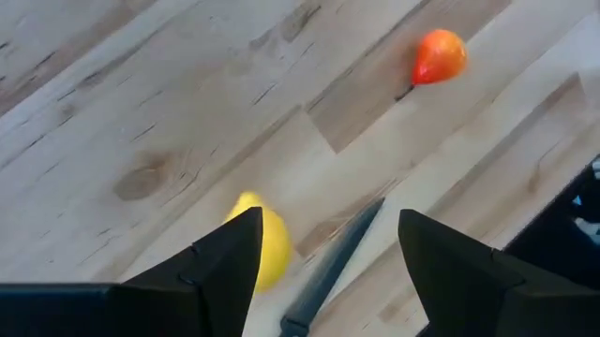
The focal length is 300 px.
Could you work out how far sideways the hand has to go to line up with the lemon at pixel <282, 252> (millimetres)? 23 millimetres to the left
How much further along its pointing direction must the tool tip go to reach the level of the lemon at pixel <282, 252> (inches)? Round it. 3 inches
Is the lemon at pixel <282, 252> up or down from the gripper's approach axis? down
